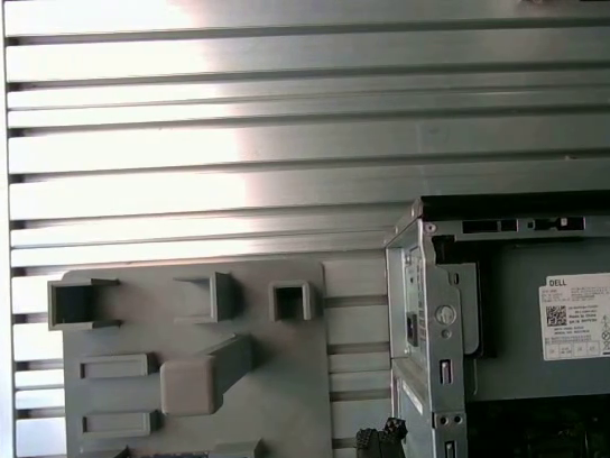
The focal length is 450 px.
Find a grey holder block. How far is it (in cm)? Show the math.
Location: (196, 382)
Edge pixels: (198, 355), (218, 408)
Size in the image = √((218 − 198)² + (408 − 355)²) = 57 px
Physical size ≈ 3.0 cm
Depth = focal length × physical size ÷ size in the image = 450 × 3.0 ÷ 57 = 23.7 cm
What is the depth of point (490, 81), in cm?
38.9
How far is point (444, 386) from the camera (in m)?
0.208
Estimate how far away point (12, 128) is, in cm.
38.0
